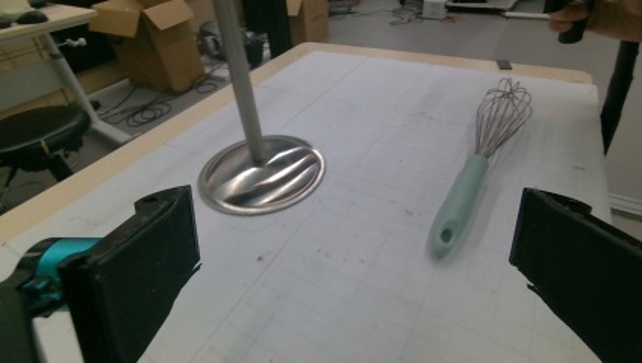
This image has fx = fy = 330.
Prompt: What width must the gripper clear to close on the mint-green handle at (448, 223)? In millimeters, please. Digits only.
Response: 24

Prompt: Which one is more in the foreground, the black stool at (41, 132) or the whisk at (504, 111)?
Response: whisk

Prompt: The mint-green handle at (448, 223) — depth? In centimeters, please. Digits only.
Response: 27.6

